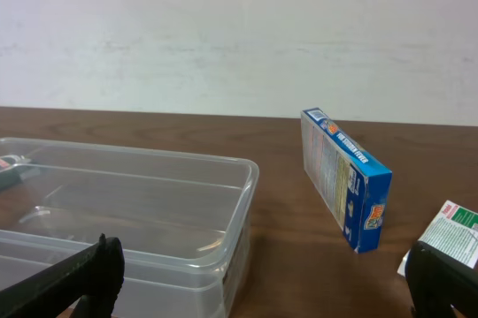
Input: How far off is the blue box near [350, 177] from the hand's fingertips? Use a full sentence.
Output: The straight-line distance between the gripper tips and the blue box is 20.6 cm.
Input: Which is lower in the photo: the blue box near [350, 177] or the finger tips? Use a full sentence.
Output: The finger tips are lower in the photo.
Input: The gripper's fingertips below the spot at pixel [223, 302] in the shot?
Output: No.
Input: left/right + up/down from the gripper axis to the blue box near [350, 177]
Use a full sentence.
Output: In the gripper's own frame, pointing the fingers straight at the blue box near [350, 177] calls for a shift of 8.3 cm right and 6.3 cm down.
